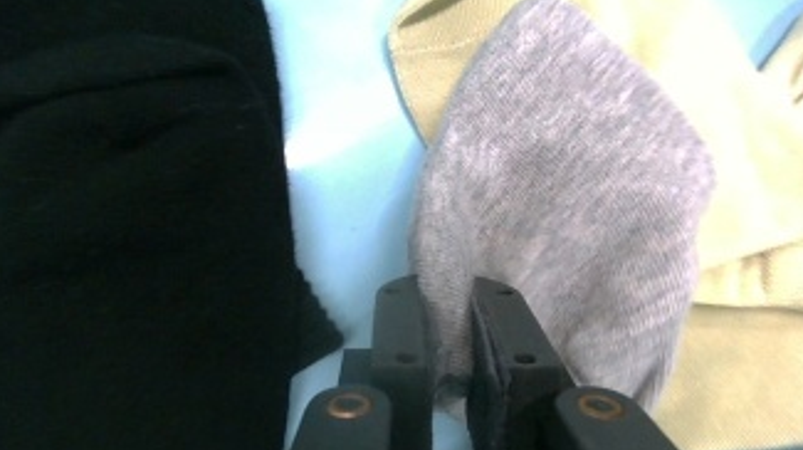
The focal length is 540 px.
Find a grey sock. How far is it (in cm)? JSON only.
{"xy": [564, 186], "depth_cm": 10.4}
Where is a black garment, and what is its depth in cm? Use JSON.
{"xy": [100, 322], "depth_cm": 10.6}
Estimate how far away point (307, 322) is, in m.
0.121
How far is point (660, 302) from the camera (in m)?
0.096
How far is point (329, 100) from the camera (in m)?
0.126
